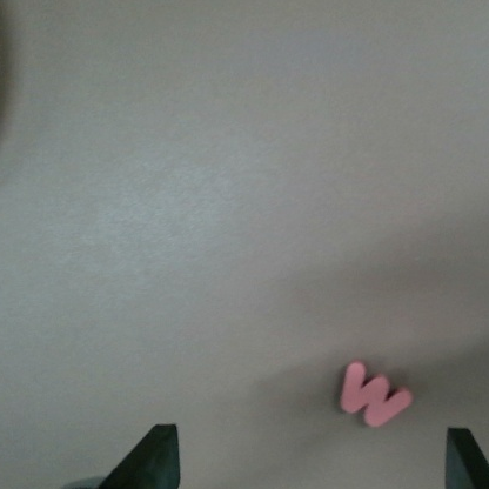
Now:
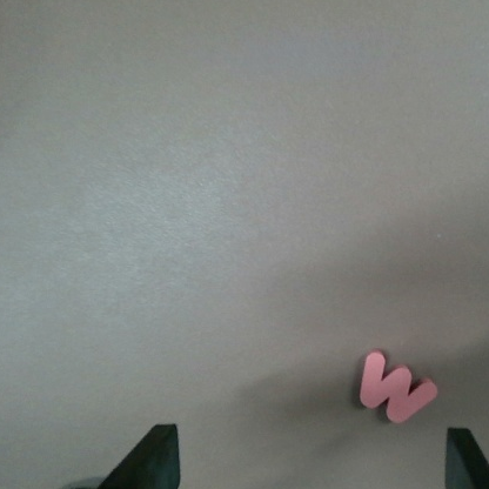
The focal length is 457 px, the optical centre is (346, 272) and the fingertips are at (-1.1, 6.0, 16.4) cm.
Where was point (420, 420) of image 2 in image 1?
[396, 424]
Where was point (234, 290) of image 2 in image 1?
[232, 302]
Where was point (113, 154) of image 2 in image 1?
[123, 175]
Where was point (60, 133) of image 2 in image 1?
[77, 155]
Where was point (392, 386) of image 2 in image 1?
[370, 393]
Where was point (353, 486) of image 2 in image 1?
[334, 482]
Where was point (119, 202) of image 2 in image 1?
[128, 220]
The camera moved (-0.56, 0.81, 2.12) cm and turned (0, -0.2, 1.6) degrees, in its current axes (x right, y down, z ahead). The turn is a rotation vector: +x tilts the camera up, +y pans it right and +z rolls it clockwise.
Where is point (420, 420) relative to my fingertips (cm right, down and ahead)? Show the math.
Same point in image 1: (396, 424)
Lens distortion: small
Corrected for the turn = (396, 424) rotated by (0, 0.2, -1.6) degrees = (402, 423)
Disparity in x = 402 - 420 = -18 px
Pixels from centre = 402 - 346 = 56 px
Depth = (focal length * move right - pixels from centre * move ahead) / disparity = (457 * (-0.56) - 56 * 2.12) / (-18) = (-255.92 - 118.72) / (-18) = -374.64 / (-18) = 20.8 cm
Right of the camera = (x - centre x) * depth / focal length = (420 - 346) * 20.8 / 457 = 3.4 cm
Down from the camera = (y - centre y) * depth / focal length = (420 - 272) * 20.8 / 457 = 6.7 cm
Offset = (right, down, depth) - fingertips = (3.4, 6.7, 20.8) - (-1.1, 6.0, 16.4) = (4.5, 0.7, 4.4) cm
If I closed now, would that point be between the fingertips? no
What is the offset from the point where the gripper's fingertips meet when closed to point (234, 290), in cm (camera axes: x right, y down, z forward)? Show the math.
Same point in image 1: (232, 302)
Lens distortion: small
Corrected for the turn = (232, 302) rotated by (0, 0.2, -1.6) degrees = (235, 305)
Disparity in y = 305 - 290 = 15 px
Pixels from centre = 305 - 272 = 33 px
Depth = (focal length * move down - pixels from centre * move ahead) / disparity = (457 * 0.81 - 33 * 2.12) / 15 = (370.17 - 69.96) / 15 = 300.21 / 15 = 20.0 cm
Right of the camera = (x - centre x) * depth / focal length = (234 - 346) * 20.0 / 457 = -4.9 cm
Down from the camera = (y - centre y) * depth / focal length = (290 - 272) * 20.0 / 457 = 0.8 cm
Offset = (right, down, depth) - fingertips = (-4.9, 0.8, 20.0) - (-1.1, 6.0, 16.4) = (-3.8, -5.2, 3.6) cm
If I closed now, would that point be between the fingertips? no
